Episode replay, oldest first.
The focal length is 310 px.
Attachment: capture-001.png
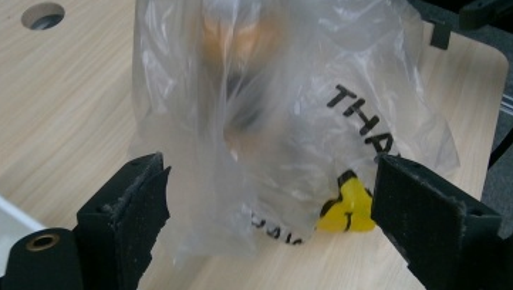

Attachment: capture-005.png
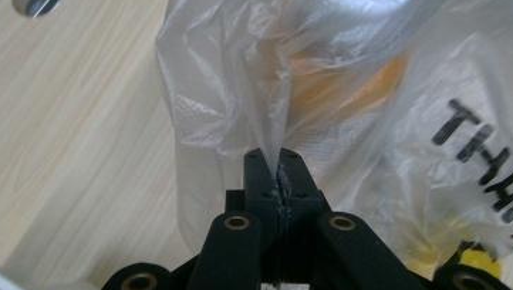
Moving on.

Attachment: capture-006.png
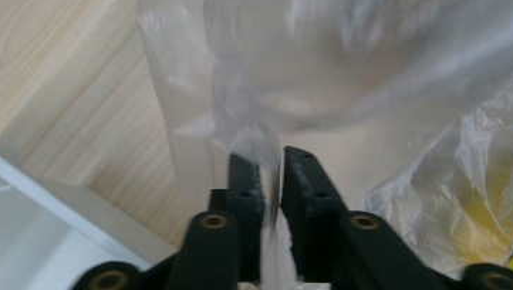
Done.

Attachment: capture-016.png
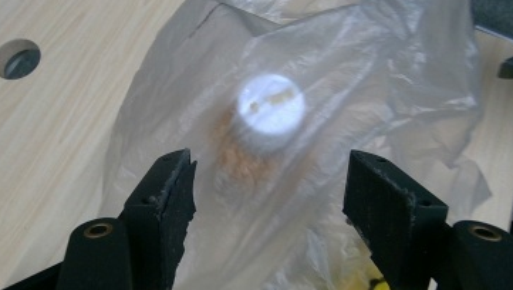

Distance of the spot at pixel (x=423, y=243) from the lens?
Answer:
Roughly 7.3cm.
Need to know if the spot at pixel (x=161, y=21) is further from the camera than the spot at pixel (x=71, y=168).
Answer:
Yes.
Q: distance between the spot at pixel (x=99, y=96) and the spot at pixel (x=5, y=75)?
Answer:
Roughly 10.6cm.
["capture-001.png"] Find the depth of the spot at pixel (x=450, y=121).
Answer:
Roughly 33.4cm.
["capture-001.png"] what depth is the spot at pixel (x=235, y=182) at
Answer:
Roughly 18.8cm.
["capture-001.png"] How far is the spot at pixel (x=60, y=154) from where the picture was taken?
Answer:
Roughly 27.7cm.
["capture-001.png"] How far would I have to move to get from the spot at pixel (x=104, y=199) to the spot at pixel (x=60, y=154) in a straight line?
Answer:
Roughly 25.6cm.
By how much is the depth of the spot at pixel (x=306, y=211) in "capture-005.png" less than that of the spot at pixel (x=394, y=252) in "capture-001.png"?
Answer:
17.8cm.
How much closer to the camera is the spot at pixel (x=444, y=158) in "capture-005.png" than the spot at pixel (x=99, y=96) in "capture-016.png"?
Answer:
12.1cm.
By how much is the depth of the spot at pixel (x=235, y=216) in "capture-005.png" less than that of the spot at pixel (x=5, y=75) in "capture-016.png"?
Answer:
23.5cm.
